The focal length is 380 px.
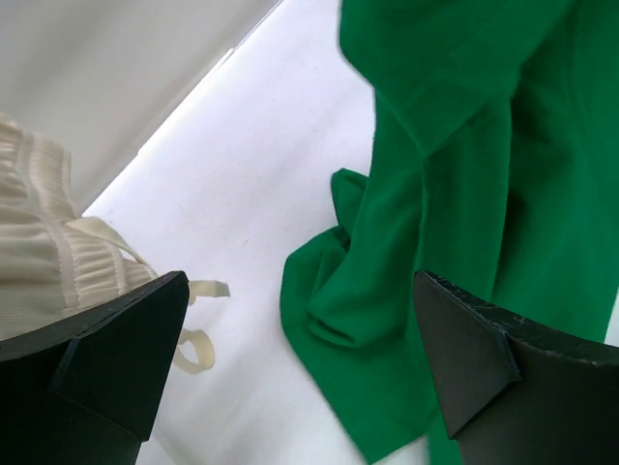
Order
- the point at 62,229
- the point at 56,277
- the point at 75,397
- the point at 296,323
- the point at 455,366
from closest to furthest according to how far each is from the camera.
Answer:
the point at 75,397
the point at 455,366
the point at 56,277
the point at 62,229
the point at 296,323

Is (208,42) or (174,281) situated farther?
(208,42)

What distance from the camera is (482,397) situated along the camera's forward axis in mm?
90

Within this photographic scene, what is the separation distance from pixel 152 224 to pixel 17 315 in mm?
395

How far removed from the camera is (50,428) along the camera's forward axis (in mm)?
73

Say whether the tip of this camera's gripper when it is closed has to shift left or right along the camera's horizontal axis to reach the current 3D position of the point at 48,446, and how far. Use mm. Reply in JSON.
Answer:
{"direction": "left", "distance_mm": 46}

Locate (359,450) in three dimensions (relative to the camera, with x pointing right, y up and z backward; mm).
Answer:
(42, -192, -339)

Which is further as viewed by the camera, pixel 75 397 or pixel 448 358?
pixel 448 358

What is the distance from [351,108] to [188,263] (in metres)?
0.295

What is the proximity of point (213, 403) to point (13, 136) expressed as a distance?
304 mm

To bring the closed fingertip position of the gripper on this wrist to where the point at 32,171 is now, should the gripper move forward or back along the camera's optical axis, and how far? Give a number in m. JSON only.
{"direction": "forward", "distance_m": 0.070}

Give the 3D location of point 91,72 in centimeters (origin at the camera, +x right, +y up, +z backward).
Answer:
(-30.6, 23.0, -51.9)

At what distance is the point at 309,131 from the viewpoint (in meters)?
0.508

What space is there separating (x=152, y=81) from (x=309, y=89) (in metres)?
0.254

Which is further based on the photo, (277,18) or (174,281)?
(277,18)

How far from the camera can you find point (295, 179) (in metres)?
0.483

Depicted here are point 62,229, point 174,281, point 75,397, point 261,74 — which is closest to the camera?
point 75,397

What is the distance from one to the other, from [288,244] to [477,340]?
36.3 cm

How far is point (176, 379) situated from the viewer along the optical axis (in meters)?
0.424

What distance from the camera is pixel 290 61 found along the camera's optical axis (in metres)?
0.577

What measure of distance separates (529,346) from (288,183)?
42.7cm

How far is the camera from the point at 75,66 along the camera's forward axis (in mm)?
503

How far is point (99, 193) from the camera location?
1.961 ft

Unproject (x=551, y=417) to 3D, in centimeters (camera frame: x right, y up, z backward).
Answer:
(4.1, -3.1, -6.4)

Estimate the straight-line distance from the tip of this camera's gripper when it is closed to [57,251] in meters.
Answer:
0.119

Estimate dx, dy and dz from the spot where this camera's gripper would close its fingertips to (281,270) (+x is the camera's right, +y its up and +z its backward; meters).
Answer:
(-0.029, -0.021, -0.287)

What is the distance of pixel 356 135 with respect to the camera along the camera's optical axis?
18.99 inches
